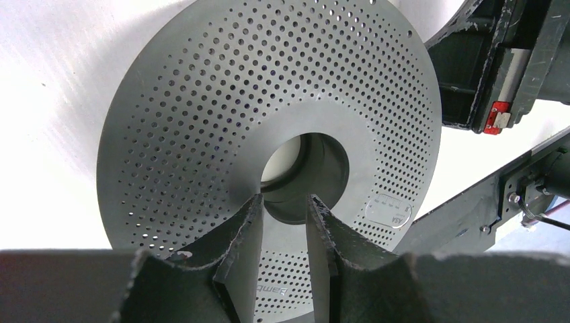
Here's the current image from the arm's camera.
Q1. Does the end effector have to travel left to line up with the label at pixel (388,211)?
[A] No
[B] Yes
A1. A

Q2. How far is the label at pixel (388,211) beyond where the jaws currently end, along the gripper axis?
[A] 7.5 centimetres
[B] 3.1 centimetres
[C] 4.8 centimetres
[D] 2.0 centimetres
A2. D

